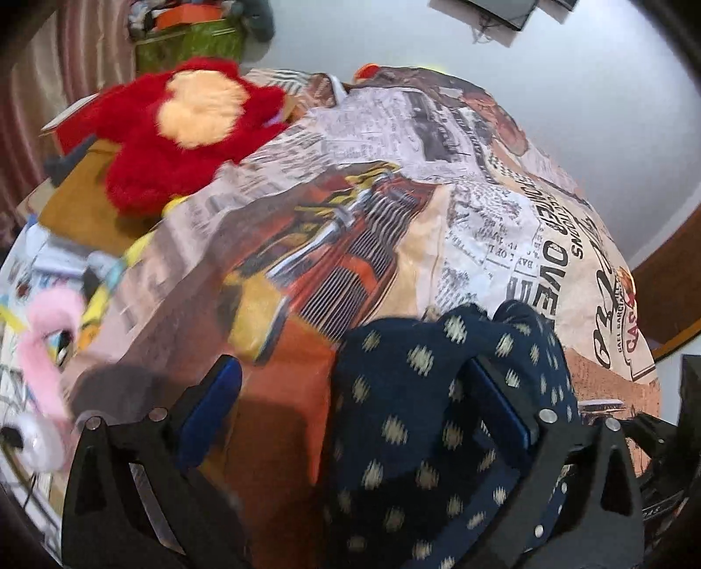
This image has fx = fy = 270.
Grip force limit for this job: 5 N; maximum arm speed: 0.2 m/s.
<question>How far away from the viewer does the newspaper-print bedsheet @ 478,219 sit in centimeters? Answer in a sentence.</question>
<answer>Seen from the camera, the newspaper-print bedsheet @ 478,219 lies at a depth of 27.7 cm.</answer>
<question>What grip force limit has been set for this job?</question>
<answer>The grip force limit is 5 N.</answer>
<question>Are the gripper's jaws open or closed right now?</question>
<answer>Open</answer>
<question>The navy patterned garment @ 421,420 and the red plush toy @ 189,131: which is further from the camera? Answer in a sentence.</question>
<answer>Of the pair the navy patterned garment @ 421,420 and the red plush toy @ 189,131, the one farther out is the red plush toy.</answer>
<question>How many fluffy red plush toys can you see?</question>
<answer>There is one fluffy red plush toy.</answer>
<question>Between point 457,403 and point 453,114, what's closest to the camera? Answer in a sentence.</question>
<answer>Between point 453,114 and point 457,403, the nearer to the camera turns out to be point 457,403.</answer>
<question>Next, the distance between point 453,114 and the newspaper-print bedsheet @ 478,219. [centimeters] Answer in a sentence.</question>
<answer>Measured in 3D, the distance from point 453,114 to the newspaper-print bedsheet @ 478,219 is 30.0 cm.</answer>
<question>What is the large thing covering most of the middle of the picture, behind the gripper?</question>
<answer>A printed bedsheet</answer>
